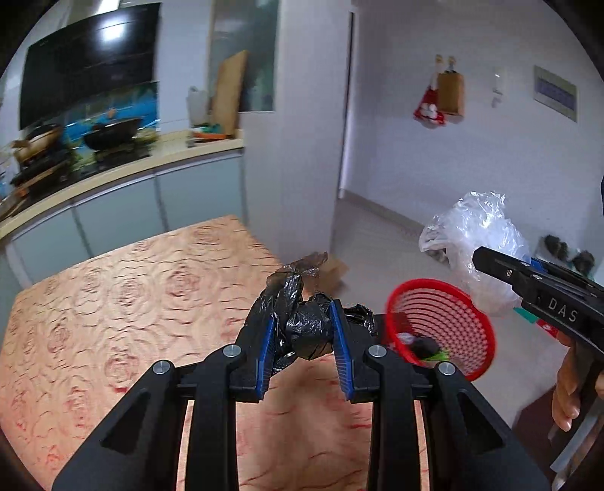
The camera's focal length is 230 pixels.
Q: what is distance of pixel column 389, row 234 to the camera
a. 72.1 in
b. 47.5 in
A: a
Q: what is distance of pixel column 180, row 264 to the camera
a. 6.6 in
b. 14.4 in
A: b
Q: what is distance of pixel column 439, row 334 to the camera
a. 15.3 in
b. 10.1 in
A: a
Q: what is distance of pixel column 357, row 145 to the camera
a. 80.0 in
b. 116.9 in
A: a
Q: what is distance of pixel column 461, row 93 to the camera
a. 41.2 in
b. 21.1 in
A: a
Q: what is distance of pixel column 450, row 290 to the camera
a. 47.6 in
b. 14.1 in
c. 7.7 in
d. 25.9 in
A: b
